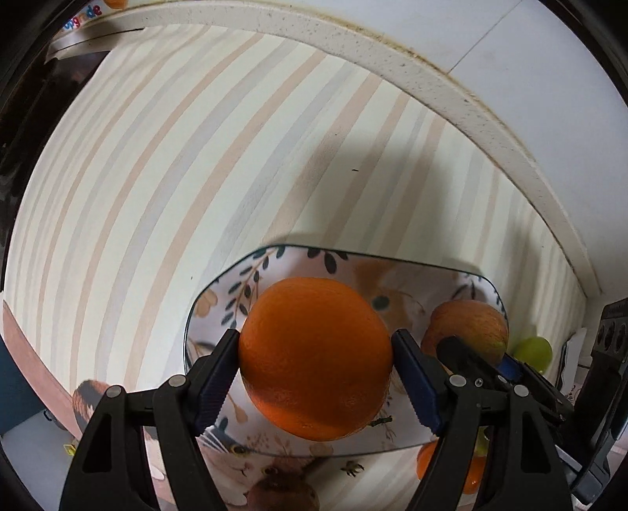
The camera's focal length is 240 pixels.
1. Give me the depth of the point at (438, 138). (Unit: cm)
19.7
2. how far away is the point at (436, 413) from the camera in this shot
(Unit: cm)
5.6
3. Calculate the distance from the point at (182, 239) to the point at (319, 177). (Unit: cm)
11.5
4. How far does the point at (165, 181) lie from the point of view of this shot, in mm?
159
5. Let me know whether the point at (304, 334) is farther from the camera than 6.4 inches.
No.
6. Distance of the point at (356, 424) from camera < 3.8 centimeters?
No.
